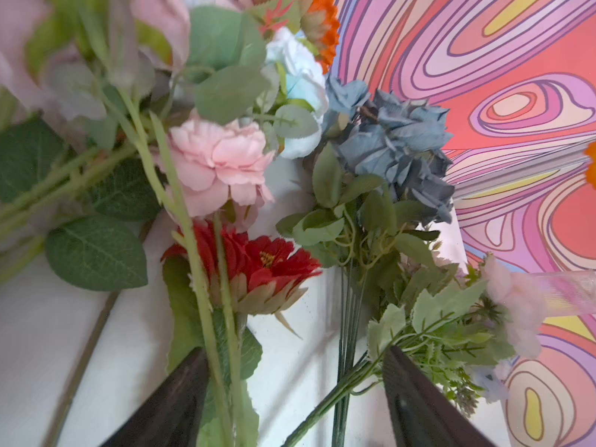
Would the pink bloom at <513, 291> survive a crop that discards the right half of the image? No
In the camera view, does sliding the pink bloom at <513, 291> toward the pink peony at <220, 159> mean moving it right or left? Left
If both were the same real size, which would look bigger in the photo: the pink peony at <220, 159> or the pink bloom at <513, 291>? The pink peony
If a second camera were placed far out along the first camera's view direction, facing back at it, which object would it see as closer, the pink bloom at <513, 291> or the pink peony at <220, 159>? The pink bloom
